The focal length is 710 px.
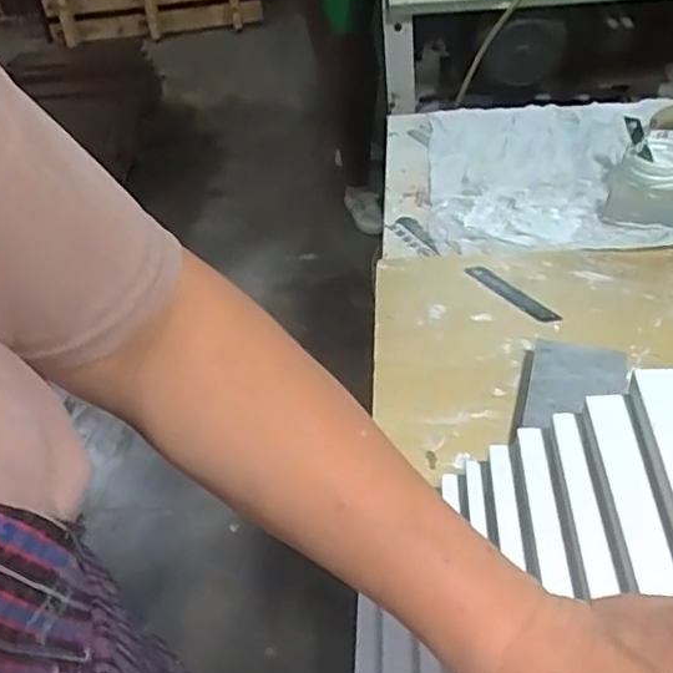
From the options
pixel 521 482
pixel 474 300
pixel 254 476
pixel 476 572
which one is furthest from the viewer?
pixel 474 300

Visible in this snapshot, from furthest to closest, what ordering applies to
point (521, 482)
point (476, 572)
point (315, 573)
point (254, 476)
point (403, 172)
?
1. point (315, 573)
2. point (403, 172)
3. point (521, 482)
4. point (254, 476)
5. point (476, 572)

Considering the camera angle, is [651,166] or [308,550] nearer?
[308,550]

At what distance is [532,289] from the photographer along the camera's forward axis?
0.621 meters

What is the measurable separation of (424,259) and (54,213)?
1.505 feet

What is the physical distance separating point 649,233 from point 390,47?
0.728 m

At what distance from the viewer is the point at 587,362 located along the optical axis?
1.734 ft

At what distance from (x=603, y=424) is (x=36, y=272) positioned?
275 millimetres

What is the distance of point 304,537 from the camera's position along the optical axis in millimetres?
296

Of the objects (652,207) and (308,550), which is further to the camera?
(652,207)

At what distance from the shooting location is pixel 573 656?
0.249m

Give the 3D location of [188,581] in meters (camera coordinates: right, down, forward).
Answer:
(-0.303, 0.503, 1.467)

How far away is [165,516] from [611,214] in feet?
4.021

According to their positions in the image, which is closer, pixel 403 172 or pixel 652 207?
pixel 652 207

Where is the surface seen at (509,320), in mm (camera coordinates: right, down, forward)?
(148, -13, 599)

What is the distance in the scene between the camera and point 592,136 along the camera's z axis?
0.833 meters

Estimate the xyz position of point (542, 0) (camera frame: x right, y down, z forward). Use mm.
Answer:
(320, -520, 1076)

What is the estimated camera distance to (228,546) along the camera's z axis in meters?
1.520

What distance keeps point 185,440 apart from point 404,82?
1095 mm

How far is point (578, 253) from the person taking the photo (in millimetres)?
640

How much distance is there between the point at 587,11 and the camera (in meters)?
1.131

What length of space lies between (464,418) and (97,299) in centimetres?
32.4

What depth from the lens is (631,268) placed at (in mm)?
622
